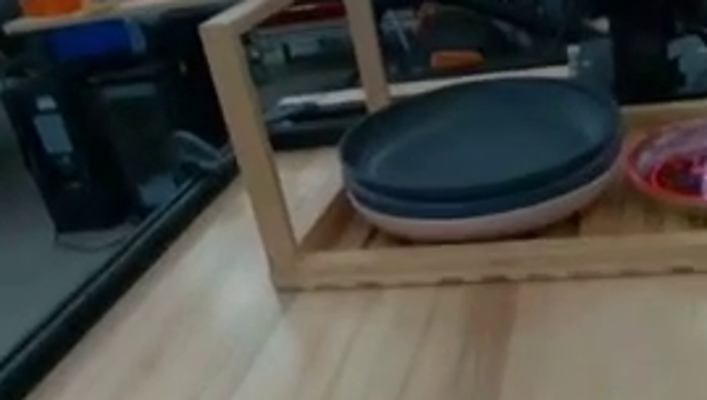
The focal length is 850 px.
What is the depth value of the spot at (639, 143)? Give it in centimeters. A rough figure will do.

60 centimeters

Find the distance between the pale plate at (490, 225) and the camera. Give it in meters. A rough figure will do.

0.52 meters

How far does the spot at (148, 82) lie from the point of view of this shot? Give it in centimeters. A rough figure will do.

327 centimeters

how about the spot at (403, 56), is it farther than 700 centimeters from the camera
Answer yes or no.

no

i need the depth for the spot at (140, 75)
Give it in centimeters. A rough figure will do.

327 centimeters

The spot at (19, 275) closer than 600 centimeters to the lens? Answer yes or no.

yes

